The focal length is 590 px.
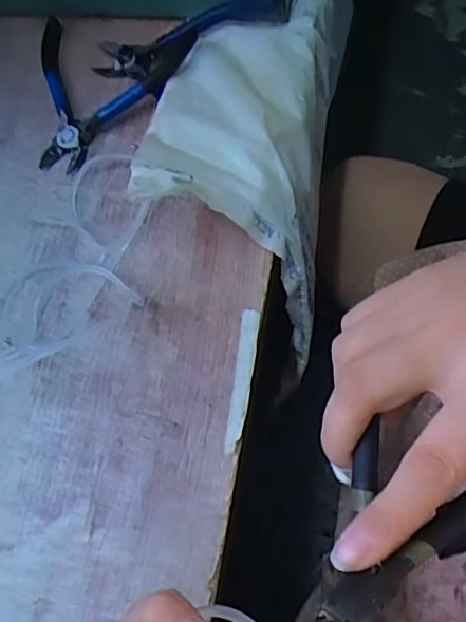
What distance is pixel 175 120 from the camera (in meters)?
0.35

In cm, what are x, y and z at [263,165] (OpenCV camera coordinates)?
(1.8, -8.4, 34.0)

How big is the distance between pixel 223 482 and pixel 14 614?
120 millimetres

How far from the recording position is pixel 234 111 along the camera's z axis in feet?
1.17

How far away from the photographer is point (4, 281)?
35.7 cm

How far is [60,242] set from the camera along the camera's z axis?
361 mm

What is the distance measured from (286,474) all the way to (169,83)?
57.8 cm

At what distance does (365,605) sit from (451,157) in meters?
1.17

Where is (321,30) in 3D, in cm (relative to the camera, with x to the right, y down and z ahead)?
(6.1, -19.2, 40.4)

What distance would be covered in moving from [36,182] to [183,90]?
0.360 ft

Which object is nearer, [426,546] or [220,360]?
[426,546]

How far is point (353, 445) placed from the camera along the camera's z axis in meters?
0.21

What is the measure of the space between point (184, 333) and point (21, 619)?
162 mm

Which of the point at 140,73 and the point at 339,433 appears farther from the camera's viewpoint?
the point at 140,73

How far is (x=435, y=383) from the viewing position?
0.20 meters

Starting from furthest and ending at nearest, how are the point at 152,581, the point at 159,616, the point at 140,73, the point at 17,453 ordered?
the point at 140,73 > the point at 17,453 > the point at 152,581 > the point at 159,616

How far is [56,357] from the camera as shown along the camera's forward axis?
1.097ft

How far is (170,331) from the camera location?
33.0 cm

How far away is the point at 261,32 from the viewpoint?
1.259ft

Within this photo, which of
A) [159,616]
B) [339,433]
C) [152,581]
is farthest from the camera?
[152,581]

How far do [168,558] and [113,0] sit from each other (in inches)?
14.19

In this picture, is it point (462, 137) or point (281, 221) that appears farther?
point (462, 137)

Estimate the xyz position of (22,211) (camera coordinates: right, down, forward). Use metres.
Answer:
(-0.132, -0.062, 0.374)
